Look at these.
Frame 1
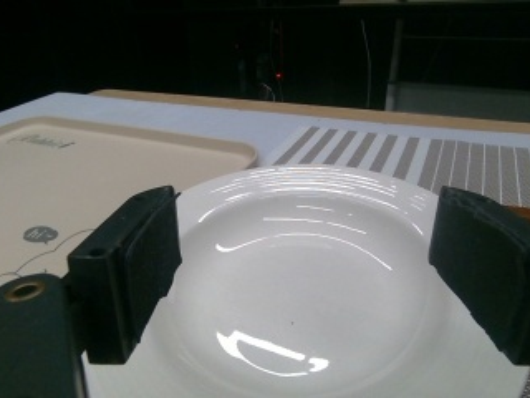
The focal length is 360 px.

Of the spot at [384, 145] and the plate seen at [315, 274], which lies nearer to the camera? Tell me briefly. The plate seen at [315, 274], I think.
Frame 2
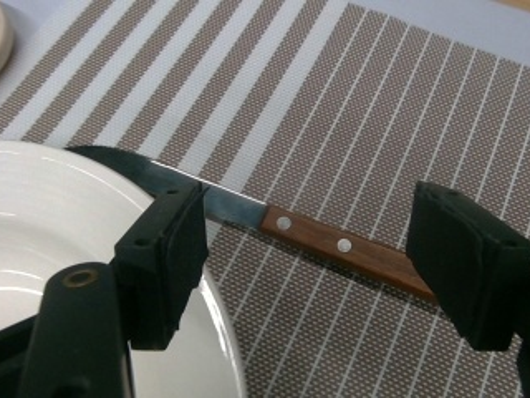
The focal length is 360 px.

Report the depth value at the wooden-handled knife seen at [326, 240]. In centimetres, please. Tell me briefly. Estimated at 15.4 centimetres.
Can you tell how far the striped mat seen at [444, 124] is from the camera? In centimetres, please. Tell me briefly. Somewhere near 17.8 centimetres.
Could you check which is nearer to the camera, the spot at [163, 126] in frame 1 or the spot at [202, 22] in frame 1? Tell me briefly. The spot at [163, 126] in frame 1, it seems.
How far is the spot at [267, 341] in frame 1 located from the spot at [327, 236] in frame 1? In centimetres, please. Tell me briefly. Roughly 8.7 centimetres in a straight line.
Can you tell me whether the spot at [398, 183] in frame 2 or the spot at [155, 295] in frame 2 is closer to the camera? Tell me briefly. Pretty sure it's the spot at [155, 295] in frame 2.
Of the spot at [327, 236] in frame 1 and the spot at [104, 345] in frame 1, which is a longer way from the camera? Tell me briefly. The spot at [327, 236] in frame 1 is the farther one.
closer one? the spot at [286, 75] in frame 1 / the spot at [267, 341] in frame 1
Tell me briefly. The spot at [267, 341] in frame 1 is the nearer one.
